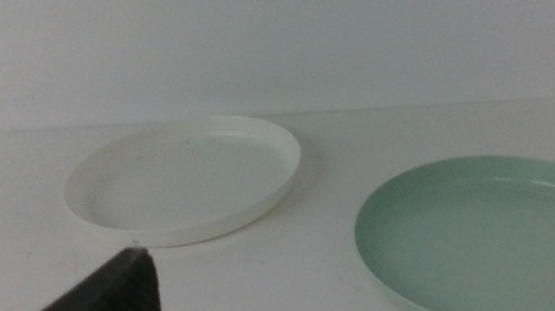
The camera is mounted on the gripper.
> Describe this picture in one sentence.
A shallow white dish and a pale green dish sit on a white surface in front of a plain pale wall, with a blurry dark shape at the lower left.
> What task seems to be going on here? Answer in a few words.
Unclear, perhaps handling dishes
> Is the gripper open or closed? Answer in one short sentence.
I can't tell, because only a blurry dark part shows at the edge of the photo.
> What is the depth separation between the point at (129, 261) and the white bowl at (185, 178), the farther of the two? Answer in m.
Around 0.443 metres.
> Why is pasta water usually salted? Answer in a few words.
To season the pasta
